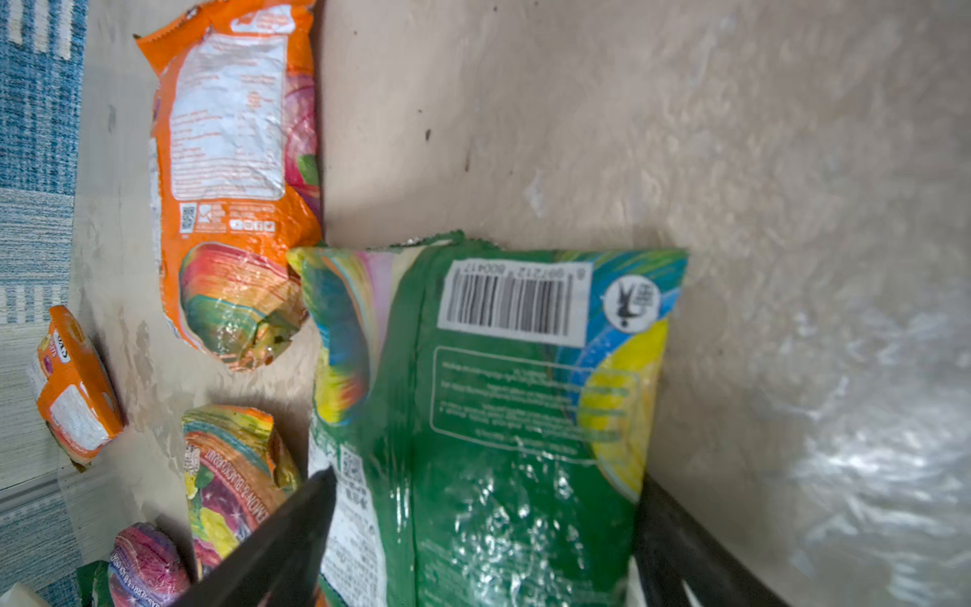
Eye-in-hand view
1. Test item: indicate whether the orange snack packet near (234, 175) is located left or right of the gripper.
Left
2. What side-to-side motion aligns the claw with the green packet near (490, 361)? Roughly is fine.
Right by 4 millimetres
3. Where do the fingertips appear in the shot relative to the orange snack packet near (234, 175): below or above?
Below
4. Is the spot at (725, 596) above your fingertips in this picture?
No
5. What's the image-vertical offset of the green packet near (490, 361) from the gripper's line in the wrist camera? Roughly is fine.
Up by 41 millimetres
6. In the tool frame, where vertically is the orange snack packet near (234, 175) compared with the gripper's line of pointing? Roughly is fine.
Up by 69 millimetres
